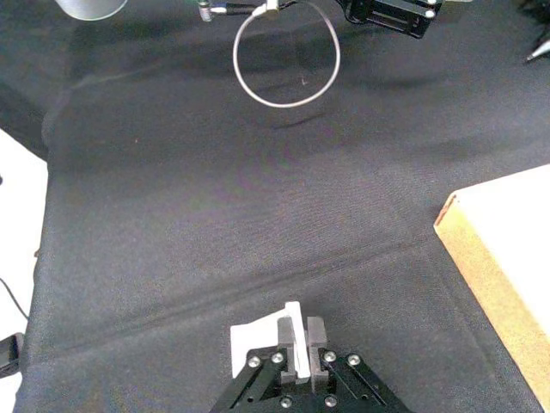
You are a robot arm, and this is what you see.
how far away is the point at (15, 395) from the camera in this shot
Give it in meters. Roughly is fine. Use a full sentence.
The range from the camera to the point at (15, 395) is 0.19 m.
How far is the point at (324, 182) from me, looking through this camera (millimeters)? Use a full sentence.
Seen from the camera, the point at (324, 182) lies at a depth of 259 mm.
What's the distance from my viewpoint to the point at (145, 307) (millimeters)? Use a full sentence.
The point at (145, 307) appears at a camera distance of 215 mm.
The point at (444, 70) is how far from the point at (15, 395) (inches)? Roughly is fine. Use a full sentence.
The straight-line distance between the point at (15, 395) and the point at (444, 70) is 16 in.
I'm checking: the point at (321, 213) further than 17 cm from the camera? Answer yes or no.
Yes
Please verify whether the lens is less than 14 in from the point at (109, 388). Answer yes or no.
Yes
